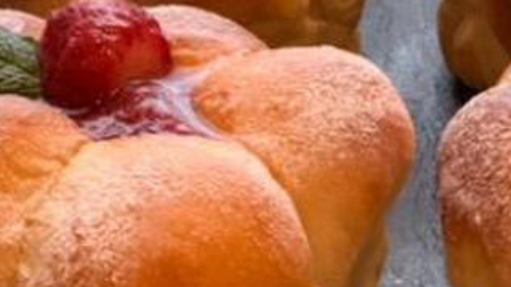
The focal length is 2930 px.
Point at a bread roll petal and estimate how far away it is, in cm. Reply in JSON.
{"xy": [319, 146], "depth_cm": 54.4}
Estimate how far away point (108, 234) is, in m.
0.52
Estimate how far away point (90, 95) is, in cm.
54.4
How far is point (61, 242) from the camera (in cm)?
51.8
